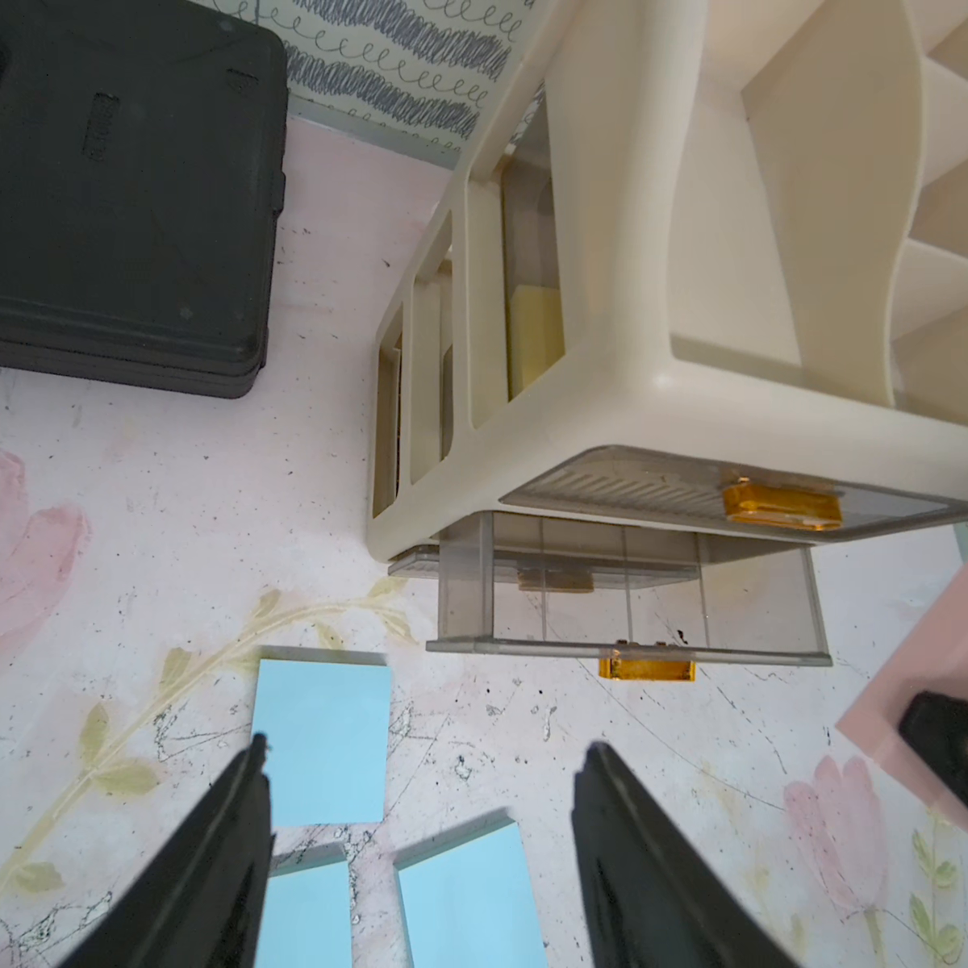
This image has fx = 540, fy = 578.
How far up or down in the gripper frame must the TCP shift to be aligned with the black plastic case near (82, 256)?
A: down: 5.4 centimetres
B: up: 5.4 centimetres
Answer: B
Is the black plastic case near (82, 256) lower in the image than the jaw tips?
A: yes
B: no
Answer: B
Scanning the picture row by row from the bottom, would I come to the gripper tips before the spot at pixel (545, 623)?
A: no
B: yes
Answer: B
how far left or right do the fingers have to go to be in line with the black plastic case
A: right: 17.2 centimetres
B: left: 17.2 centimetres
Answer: B
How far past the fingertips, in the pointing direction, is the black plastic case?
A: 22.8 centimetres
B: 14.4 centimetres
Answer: A
